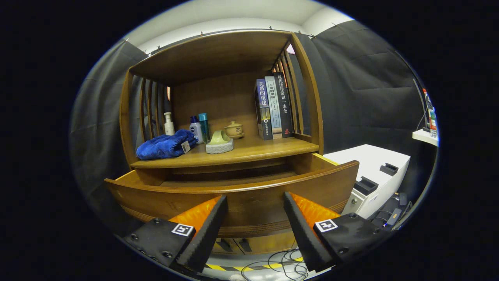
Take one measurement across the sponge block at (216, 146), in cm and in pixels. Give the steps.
Physical size ≈ 7.8 cm
Edge pixels: (205, 149), (233, 144)
Size in pixels = √((233 − 205)² + (149 − 144)²) = 28 px
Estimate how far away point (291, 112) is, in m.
0.42
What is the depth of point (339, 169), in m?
0.14
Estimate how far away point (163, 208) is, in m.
0.14
